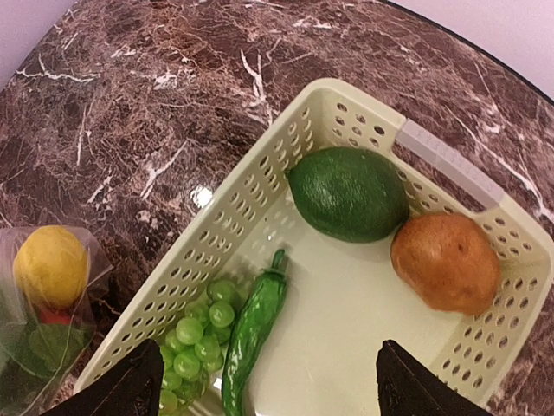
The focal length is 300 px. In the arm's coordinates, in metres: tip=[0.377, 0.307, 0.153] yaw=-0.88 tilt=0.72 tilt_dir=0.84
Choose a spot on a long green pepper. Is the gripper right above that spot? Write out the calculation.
Long green pepper: at (260, 311)
Spot straight below the gripper: (292, 319)
Error right in the picture ≈ -0.021 m
Error up in the picture ≈ 0.009 m
Picture right, in the arm's axes = (cos(yaw), sin(yaw)) = (cos(-0.88), sin(-0.88)) = (0.637, -0.771)
Picture up, in the arm's axes = (-sin(yaw), cos(yaw)) = (0.771, 0.637)
Move = error right · picture right + error up · picture up = -0.021 · (0.637, -0.771) + 0.009 · (0.771, 0.637) = (-0.006, 0.022) m
New position = tip + move = (0.377, 0.307) + (-0.006, 0.022) = (0.371, 0.329) m
Length of the move = √((-0.006)² + 0.022²) = 0.023 m
Lined up (within 0.02 m)? 0.023 ≥ 0.02, so no
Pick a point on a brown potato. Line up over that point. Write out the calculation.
Brown potato: at (443, 256)
Spot straight below the gripper: (292, 319)
Error right in the picture ≈ 0.101 m
Error up in the picture ≈ 0.039 m
Picture right, in the arm's axes = (cos(yaw), sin(yaw)) = (cos(-0.88), sin(-0.88)) = (0.637, -0.771)
Picture up, in the arm's axes = (-sin(yaw), cos(yaw)) = (0.771, 0.637)
Move = error right · picture right + error up · picture up = 0.101 · (0.637, -0.771) + 0.039 · (0.771, 0.637) = (0.094, -0.053) m
New position = tip + move = (0.377, 0.307) + (0.094, -0.053) = (0.471, 0.254) m
Length of the move = √(0.094² + (-0.053)²) = 0.108 m
Lined up already (within 0.02 m)? 0.108 ≥ 0.02, so no
